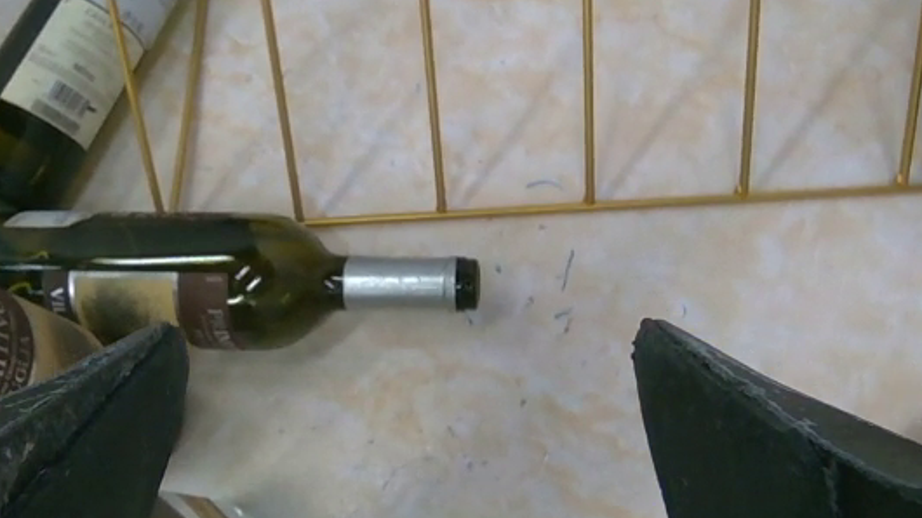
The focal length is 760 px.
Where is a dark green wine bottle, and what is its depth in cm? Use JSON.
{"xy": [232, 275], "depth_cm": 37.5}
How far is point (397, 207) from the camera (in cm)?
45.4
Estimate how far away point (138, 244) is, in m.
0.386
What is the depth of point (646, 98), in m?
0.459
